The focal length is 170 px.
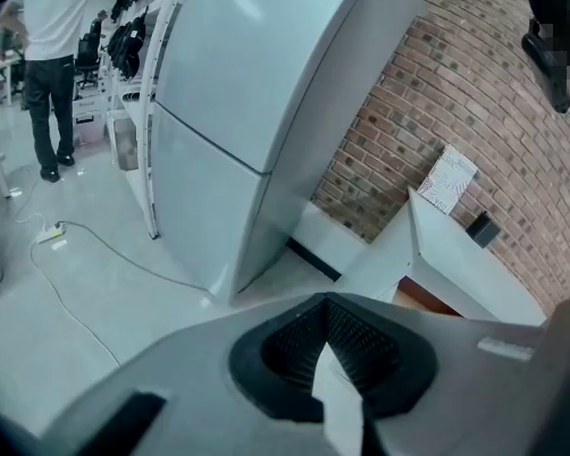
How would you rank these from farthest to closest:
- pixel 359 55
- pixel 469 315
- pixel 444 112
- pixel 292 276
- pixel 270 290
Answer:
pixel 292 276 → pixel 270 290 → pixel 444 112 → pixel 359 55 → pixel 469 315

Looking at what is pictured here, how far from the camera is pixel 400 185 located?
67.7 centimetres

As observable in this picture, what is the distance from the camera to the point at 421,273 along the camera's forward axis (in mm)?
275

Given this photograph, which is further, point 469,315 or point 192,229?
point 192,229

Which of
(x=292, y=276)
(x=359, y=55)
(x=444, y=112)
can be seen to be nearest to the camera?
(x=359, y=55)

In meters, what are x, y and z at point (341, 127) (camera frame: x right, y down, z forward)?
(0.198, -0.378, 0.554)

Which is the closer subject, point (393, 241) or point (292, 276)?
point (393, 241)

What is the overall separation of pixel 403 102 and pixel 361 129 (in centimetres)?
23.2

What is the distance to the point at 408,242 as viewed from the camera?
0.362 m

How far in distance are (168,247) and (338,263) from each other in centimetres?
94.8

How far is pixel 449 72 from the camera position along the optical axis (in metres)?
0.335

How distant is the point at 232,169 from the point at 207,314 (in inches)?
27.35

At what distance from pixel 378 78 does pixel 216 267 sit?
1.025 meters

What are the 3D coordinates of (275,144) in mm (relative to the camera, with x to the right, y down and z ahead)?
(-21, -146, 285)

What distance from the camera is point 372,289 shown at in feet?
1.341

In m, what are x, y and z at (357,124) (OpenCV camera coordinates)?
(0.323, -0.492, 0.673)

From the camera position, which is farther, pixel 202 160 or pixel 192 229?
pixel 192 229

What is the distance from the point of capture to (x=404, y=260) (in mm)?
322

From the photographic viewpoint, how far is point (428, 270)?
259 millimetres

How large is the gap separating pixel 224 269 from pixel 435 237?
0.614 m

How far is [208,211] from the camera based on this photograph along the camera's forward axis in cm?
46.1

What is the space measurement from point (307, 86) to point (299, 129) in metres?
0.094

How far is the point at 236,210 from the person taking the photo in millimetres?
396
